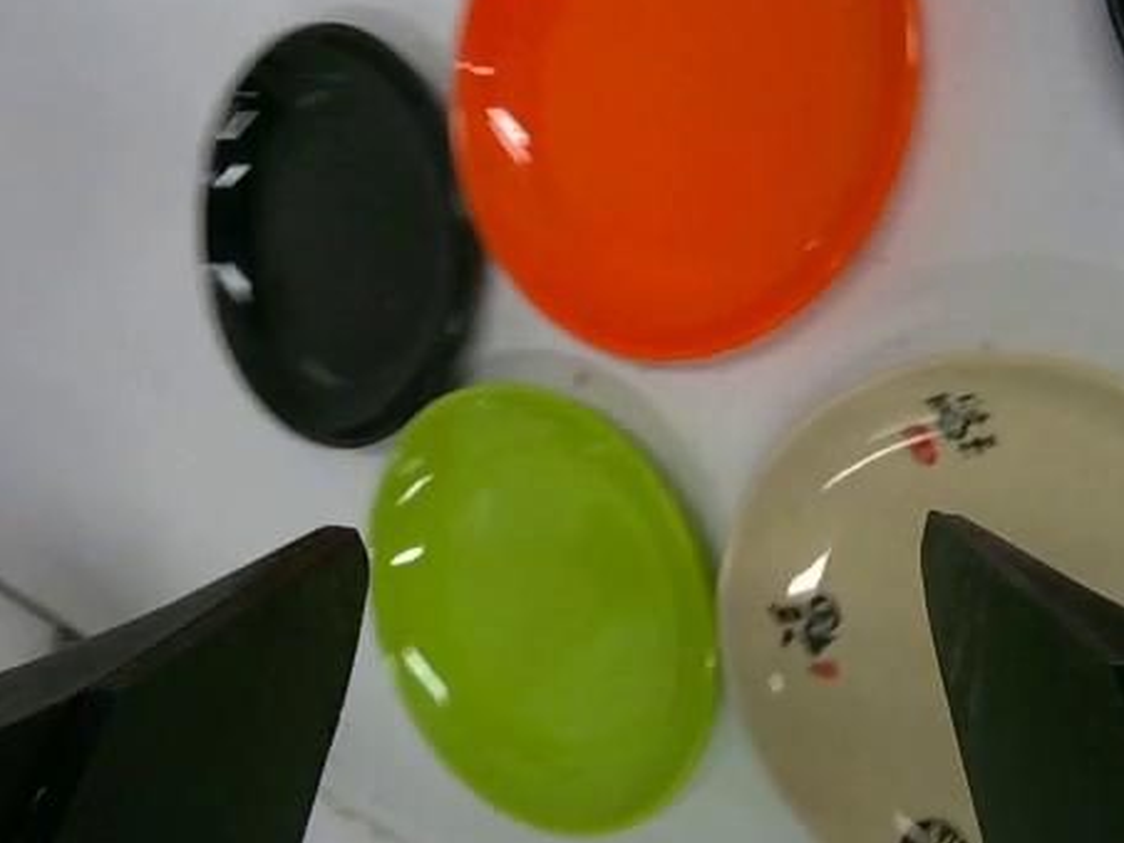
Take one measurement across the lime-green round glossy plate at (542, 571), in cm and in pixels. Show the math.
Actual size ~ 14.8 cm
Opposite edges: (535, 391), (552, 829)
Size in pixels = sqrt((552 - 535)**2 + (829 - 391)**2) = 438 px
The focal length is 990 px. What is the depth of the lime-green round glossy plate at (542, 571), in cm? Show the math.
Depth = focal length * actual size / size in pixels = 990 * 14.8 / 438 = 33.5 cm
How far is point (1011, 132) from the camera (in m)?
0.231
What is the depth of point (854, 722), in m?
0.269
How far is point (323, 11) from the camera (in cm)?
35.7
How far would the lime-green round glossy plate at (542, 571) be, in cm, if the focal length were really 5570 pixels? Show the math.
Depth = focal length * actual size / size in pixels = 5570 * 14.8 / 438 = 188.2 cm
